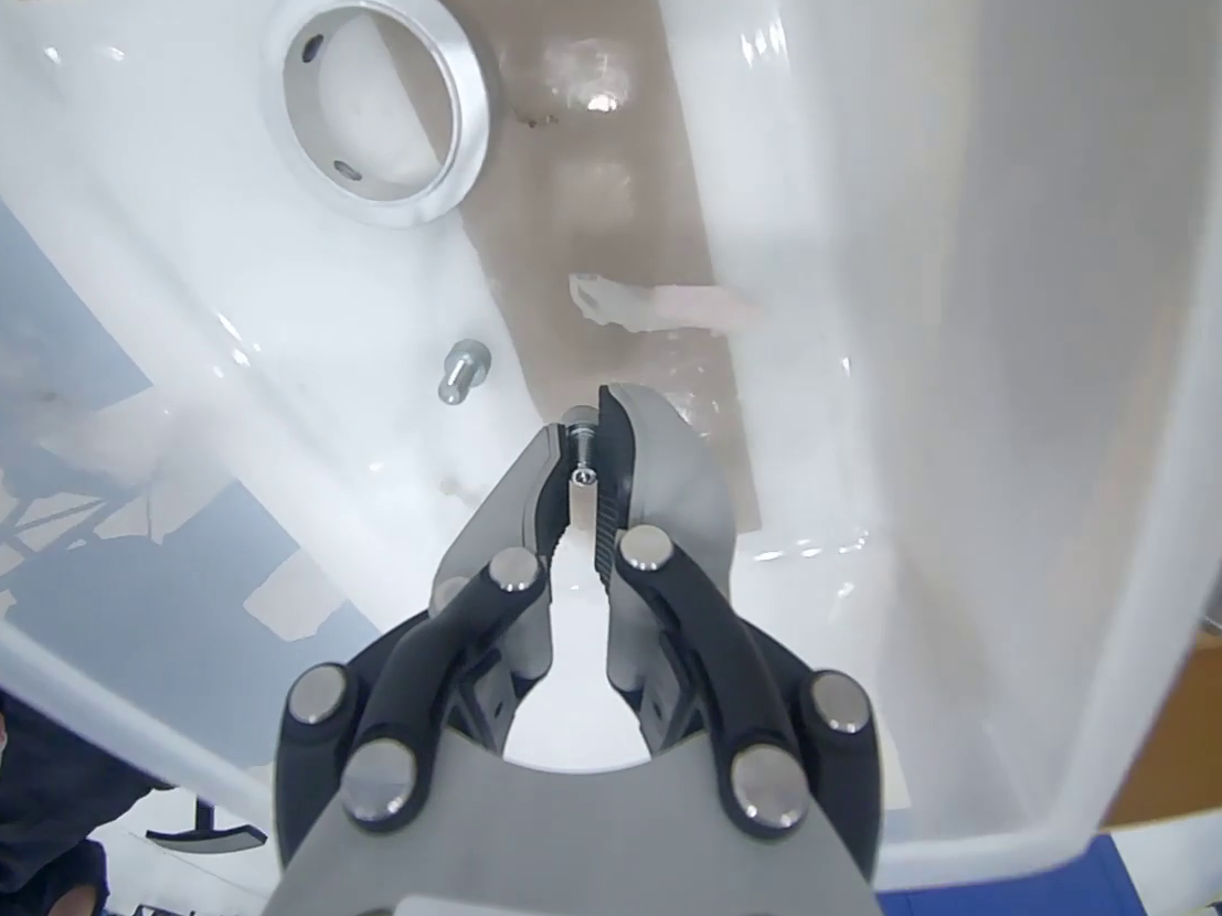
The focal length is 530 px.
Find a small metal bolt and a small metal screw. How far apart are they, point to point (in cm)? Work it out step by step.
Small metal bolt: at (466, 364), depth ≈ 15.4 cm
Small metal screw: at (583, 417), depth ≈ 12.9 cm
Gap in the image plane ≈ 3.7 cm
Depth gap = 15.4 − 12.9 = 2.5 cm
Total distance = √(gap in the image plane² + depth gap²) = √(3.7² + 2.5²) = 4.5 cm
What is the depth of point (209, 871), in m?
3.36
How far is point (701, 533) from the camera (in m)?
0.10
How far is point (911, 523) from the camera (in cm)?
17.8
